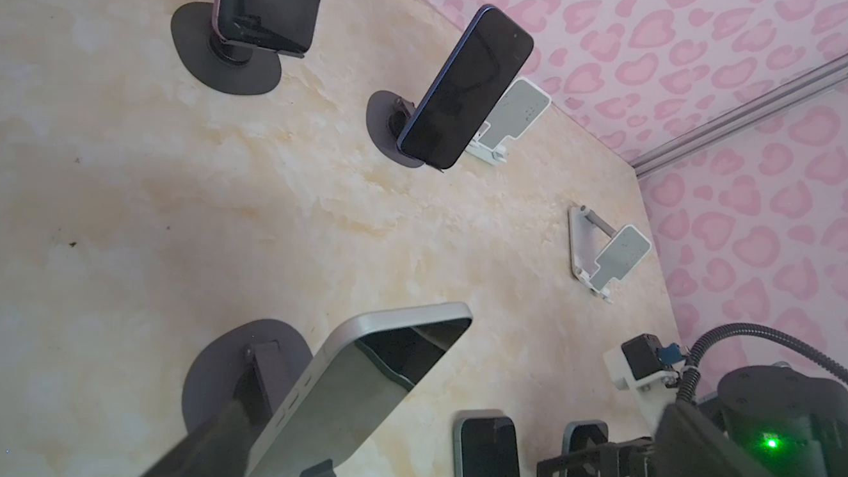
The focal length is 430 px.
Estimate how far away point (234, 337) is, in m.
0.278
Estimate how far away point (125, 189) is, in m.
0.268
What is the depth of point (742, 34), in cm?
70.6
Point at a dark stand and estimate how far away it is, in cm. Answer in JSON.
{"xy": [234, 68], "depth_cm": 35.2}
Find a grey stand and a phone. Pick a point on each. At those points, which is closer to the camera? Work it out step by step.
Grey stand: pixel (251, 365), depth ≈ 27.3 cm
Phone: pixel (495, 47), depth ≈ 38.0 cm
Depths: 27.3 < 38.0
Answer: grey stand
